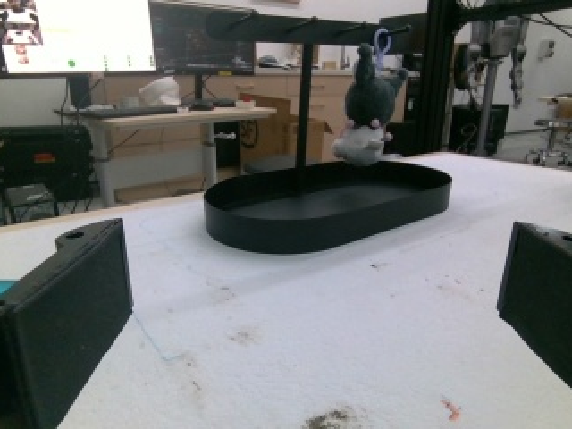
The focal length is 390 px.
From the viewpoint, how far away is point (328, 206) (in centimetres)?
43.2

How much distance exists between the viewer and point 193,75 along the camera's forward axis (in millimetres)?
1906

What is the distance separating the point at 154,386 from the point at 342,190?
0.357 m

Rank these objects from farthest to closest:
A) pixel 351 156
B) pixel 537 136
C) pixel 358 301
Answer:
1. pixel 537 136
2. pixel 351 156
3. pixel 358 301

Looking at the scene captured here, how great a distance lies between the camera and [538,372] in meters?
0.193

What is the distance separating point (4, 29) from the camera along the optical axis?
4.256ft

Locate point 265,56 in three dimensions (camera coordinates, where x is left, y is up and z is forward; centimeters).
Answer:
(15.3, 116.6, 285.3)

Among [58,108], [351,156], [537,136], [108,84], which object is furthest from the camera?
[537,136]

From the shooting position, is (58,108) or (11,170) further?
(58,108)

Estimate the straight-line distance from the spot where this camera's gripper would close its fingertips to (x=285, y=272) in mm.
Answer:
180

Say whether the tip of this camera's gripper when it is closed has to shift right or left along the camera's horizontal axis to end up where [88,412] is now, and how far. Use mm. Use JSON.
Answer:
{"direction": "left", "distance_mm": 93}

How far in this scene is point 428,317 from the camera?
9.35 inches

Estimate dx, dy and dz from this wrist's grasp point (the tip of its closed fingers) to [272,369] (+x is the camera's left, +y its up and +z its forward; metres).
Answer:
(0.013, -0.070, 0.079)

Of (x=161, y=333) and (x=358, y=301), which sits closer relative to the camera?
(x=161, y=333)

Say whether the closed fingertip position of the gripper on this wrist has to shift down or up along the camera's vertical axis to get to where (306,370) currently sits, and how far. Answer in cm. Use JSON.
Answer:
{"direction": "down", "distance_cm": 7.0}

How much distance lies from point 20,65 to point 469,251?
63.58 inches

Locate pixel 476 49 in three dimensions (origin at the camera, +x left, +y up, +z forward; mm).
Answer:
(-1586, 1379, 3257)

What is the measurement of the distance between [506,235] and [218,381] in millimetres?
301

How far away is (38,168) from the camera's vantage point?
2.293 m

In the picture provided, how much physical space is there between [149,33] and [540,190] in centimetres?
164.3

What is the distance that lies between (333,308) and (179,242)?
160mm

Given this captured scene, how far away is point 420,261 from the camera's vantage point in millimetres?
309

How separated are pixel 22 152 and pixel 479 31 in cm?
347.7

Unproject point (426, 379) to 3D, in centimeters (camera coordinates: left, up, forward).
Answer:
(-6.7, -8.0, 18.8)

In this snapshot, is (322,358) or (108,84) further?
(108,84)

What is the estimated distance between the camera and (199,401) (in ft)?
0.567

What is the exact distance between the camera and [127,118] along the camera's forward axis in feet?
4.573
